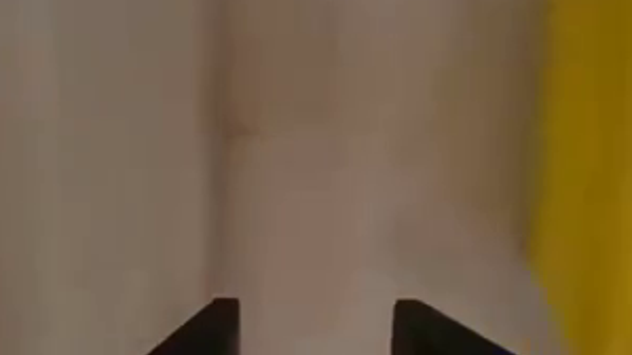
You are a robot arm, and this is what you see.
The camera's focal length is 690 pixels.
For the log: distance between the surface at (434, 77) and the surface at (347, 210)? No need to be exact.

roughly 2 inches

Distance from camera to the surface at (286, 208): does it exceed 4 inches?

yes

camera to the surface at (311, 41) distance pls
No need to be exact.

roughly 7 inches

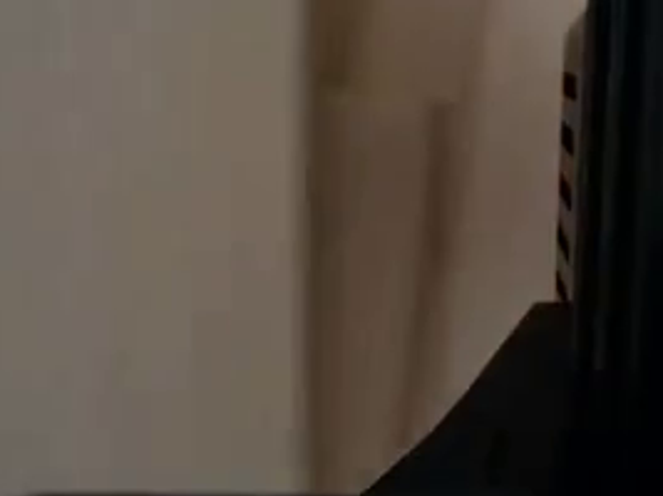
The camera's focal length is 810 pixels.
For the log: distance between the surface at (333, 244) and the surface at (629, 172)? No need to be exact.

roughly 6 inches

Distance from camera to the surface at (309, 137): does it exceed 5 inches?

yes

camera to the surface at (599, 135) distance pls
No need to be exact.

roughly 3 inches

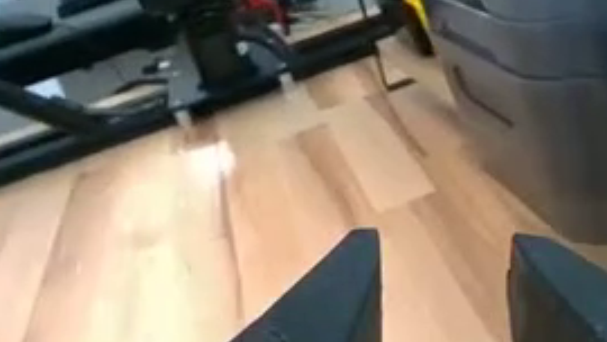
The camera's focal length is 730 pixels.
For the log: distance between the surface at (264, 158) and the surface at (450, 46)? No need to be exact.

roughly 11 inches

Distance from camera to the surface at (587, 217): does it exceed 6 inches?

yes

camera to the surface at (259, 50) distance pls
No need to be exact.

roughly 30 inches

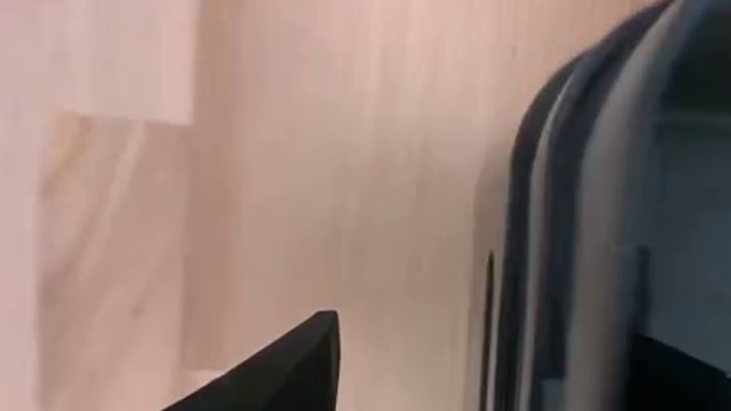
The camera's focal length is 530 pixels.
For the log: distance between the surface at (490, 285) and the surface at (364, 215)? No need to be exact.

roughly 2 inches

Distance from camera to the surface at (56, 159): does it exceed 10 inches?

no

camera to the surface at (259, 133) distance pls
No need to be exact.

roughly 7 inches

